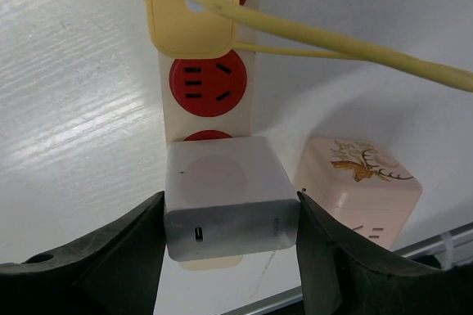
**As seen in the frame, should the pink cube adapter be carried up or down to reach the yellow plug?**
up

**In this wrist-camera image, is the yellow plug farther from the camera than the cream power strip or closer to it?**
closer

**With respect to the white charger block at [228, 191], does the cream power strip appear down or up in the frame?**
up

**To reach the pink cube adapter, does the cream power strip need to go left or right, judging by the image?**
right

